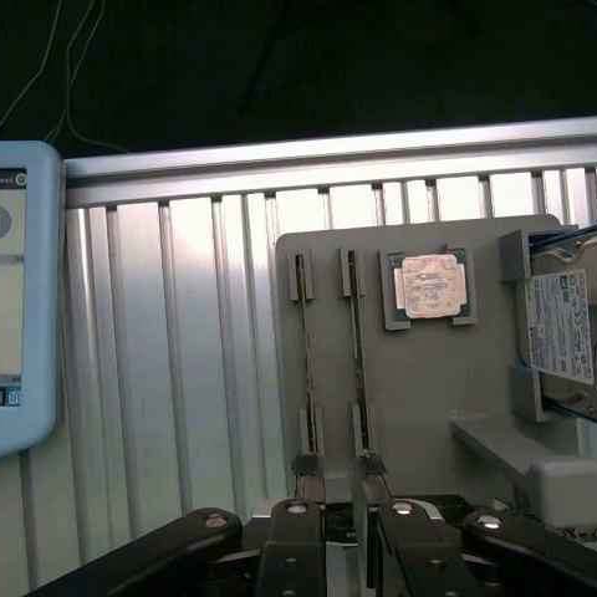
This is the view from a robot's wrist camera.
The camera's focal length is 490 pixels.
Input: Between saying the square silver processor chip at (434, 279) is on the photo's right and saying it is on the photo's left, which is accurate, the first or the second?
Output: the first
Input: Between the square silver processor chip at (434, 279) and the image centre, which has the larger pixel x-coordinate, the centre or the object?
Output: the object
